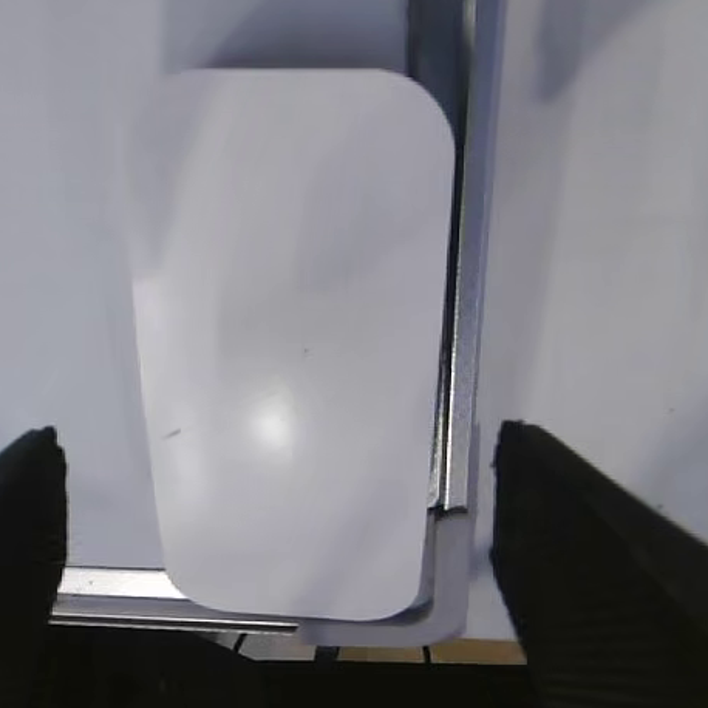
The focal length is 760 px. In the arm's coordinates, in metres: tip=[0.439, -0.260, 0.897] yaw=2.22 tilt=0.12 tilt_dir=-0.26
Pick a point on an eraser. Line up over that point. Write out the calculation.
Eraser: at (289, 334)
Where the gripper would land: (291, 342)
Offset right in the image ~ 0.000 m
Offset up in the image ~ 0.001 m
Image right, in the arm's axes = (cos(yaw), sin(yaw)) = (cos(2.22), sin(2.22)) = (-0.605, 0.797)
Image up, in the arm's axes = (-sin(yaw), cos(yaw)) = (-0.797, -0.605)
Move = offset right * image right + offset up * image up = 0.000 * (-0.605, 0.797) + 0.001 * (-0.797, -0.605) = (-0.001, -0.001) m
New position = tip + move = (0.439, -0.260) + (-0.001, -0.001) = (0.438, -0.261) m
Length of the move = sqrt((-0.001)**2 + (-0.001)**2) = 0.001 m
Lined up before moving (within 0.02 m)? 0.001 < 0.02, so yes
